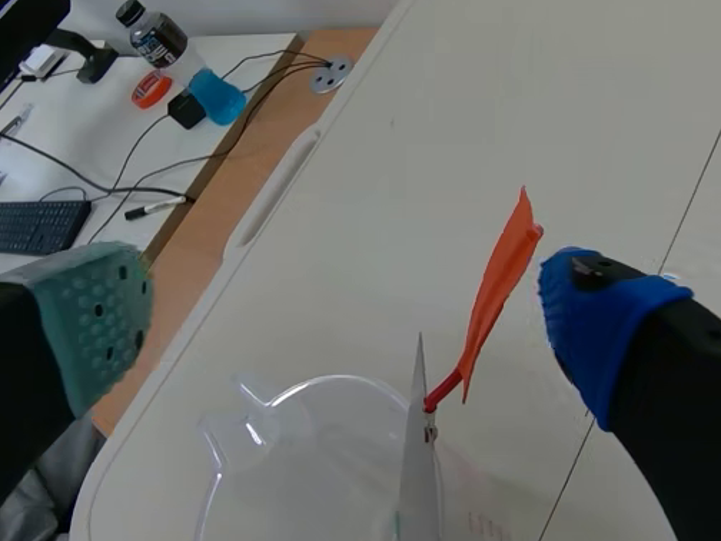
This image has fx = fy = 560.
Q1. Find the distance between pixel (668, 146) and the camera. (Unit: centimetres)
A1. About 26.4 centimetres.

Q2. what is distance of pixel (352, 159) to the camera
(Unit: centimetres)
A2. About 38.7 centimetres.

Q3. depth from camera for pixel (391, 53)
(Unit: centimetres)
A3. About 42.1 centimetres.

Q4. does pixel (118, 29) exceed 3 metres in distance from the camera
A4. No.

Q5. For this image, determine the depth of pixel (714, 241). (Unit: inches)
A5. About 9.1 inches.

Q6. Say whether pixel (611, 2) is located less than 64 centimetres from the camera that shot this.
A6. Yes.

